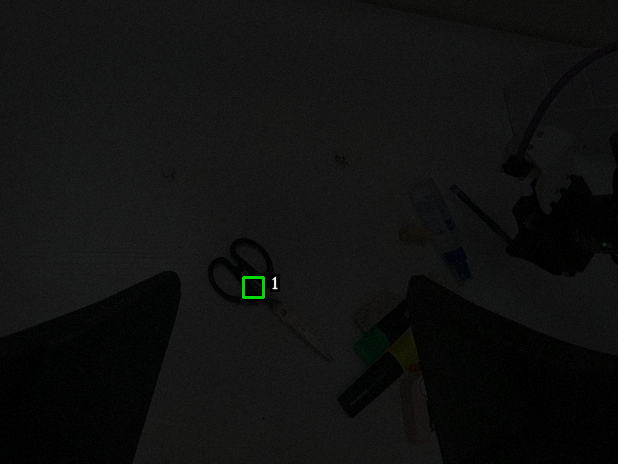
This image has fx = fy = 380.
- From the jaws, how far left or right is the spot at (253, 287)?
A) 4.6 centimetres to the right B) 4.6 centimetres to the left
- B
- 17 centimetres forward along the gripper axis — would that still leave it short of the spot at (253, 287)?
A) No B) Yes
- A
